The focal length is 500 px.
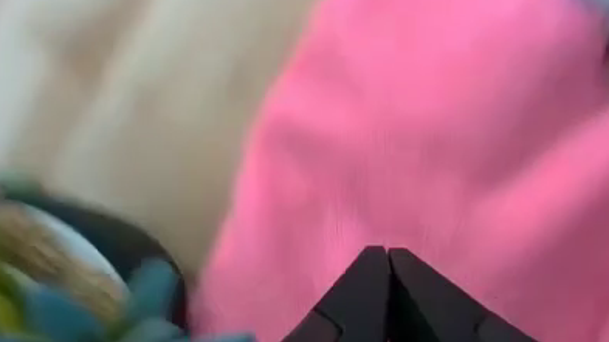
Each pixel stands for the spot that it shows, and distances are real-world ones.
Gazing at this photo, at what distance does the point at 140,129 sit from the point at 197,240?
5.0 cm

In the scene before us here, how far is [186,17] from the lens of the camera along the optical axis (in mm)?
201

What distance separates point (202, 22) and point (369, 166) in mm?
87

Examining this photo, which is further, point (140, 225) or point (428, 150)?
point (140, 225)

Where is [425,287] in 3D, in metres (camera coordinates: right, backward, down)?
(0.020, -0.082, 0.019)

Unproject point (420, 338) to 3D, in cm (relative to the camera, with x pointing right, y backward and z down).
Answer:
(1.7, -7.3, 2.5)

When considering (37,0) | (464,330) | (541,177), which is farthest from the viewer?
(37,0)

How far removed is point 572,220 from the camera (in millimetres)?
157

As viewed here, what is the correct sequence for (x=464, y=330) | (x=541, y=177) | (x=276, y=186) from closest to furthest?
(x=464, y=330), (x=541, y=177), (x=276, y=186)

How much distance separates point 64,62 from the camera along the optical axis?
0.211 m

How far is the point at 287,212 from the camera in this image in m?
0.184

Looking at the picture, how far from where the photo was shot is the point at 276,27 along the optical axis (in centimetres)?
19.5

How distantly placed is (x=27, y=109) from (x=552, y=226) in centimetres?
20.6

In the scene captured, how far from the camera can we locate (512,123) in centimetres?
16.5

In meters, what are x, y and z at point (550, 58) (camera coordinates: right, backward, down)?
(0.083, -0.162, -0.038)

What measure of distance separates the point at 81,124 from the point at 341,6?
11.3 cm

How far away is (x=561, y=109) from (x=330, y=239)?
0.300 ft

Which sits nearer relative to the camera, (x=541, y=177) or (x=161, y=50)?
(x=541, y=177)

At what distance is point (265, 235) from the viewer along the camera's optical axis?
185 millimetres

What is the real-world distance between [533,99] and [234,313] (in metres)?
0.129

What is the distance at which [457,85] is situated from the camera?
0.555 feet

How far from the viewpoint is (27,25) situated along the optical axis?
214 mm

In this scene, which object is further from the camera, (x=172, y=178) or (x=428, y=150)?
(x=172, y=178)
